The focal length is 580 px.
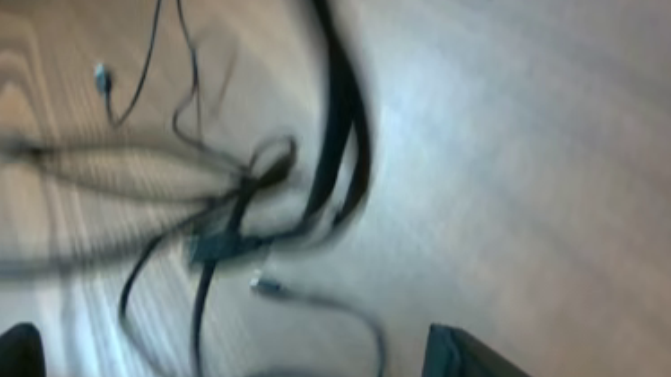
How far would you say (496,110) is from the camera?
1.282 ft

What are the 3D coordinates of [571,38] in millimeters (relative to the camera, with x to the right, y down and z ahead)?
(149, -97, 394)

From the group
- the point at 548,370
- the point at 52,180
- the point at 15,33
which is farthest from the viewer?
the point at 15,33

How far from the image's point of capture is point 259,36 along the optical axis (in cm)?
49.8

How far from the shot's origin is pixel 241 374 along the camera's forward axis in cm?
37.3

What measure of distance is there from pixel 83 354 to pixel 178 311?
8.6cm

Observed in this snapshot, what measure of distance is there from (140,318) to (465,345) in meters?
0.371

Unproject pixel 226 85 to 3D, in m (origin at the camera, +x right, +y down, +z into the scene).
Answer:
(-0.094, -0.089, 0.488)

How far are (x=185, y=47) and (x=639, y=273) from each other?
39.7 centimetres

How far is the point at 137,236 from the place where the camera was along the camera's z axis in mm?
452

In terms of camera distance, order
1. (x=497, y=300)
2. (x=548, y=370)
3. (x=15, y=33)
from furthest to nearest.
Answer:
(x=15, y=33), (x=497, y=300), (x=548, y=370)

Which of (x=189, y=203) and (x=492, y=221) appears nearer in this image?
(x=492, y=221)

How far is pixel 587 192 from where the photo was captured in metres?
0.350

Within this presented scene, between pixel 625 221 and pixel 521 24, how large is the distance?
152mm

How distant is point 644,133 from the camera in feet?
1.161

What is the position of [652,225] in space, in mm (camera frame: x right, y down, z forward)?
(161, 18, 332)

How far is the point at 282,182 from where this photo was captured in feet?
1.394

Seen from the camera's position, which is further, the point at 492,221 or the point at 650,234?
the point at 492,221

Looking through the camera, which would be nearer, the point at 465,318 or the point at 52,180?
the point at 465,318

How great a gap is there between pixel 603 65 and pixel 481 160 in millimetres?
93

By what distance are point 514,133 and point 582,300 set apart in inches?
4.19

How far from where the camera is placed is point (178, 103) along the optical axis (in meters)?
0.499

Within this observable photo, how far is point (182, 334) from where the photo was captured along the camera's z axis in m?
0.399
